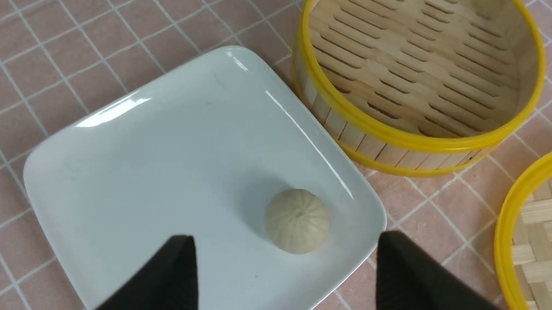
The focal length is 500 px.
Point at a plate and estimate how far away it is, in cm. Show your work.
Location: (172, 165)
Endpoints: (72, 284), (333, 141)
Size in pixels = √((333 − 72)² + (284 − 141)²) = 298 px
Real size ≈ 24.6 cm
Distance from the camera = focal length × real size ÷ size in pixels = 500 × 24.6 ÷ 298 = 41.3 cm
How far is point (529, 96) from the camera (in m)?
0.443
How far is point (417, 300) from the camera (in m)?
0.090
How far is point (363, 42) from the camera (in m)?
0.500
